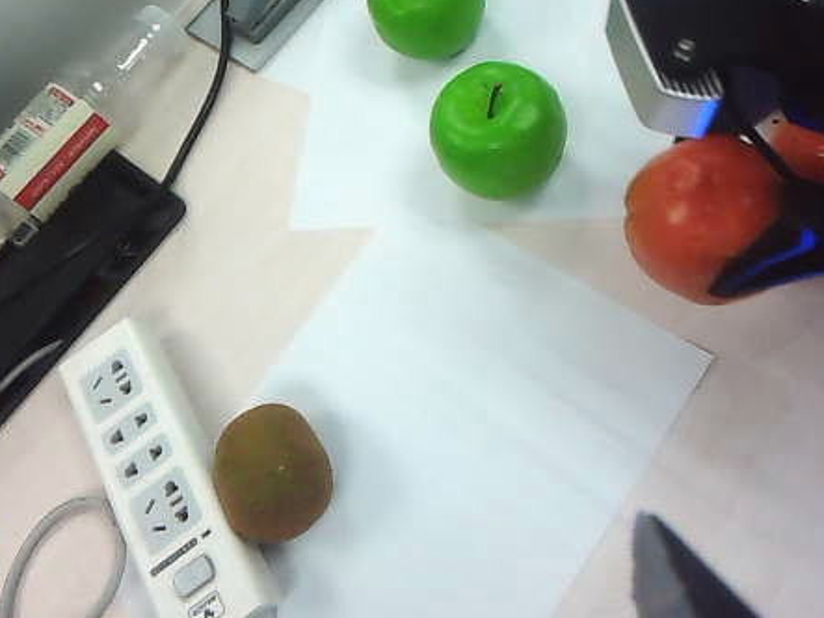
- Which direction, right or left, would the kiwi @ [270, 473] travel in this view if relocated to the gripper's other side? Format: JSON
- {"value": "right"}
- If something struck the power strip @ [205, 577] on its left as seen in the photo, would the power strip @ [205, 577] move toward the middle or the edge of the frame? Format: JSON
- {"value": "the middle"}
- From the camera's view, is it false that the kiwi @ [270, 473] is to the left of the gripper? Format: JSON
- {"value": "no"}
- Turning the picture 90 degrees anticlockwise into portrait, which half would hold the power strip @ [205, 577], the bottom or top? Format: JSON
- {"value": "bottom"}
